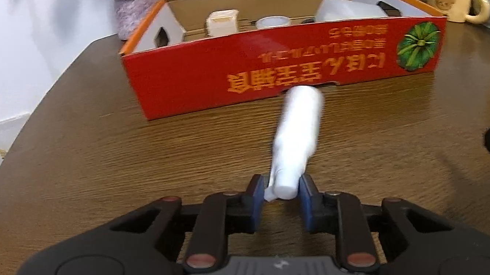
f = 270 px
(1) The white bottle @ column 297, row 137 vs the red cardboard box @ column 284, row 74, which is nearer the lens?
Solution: white bottle
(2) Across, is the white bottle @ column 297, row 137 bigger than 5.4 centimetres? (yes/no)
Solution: no
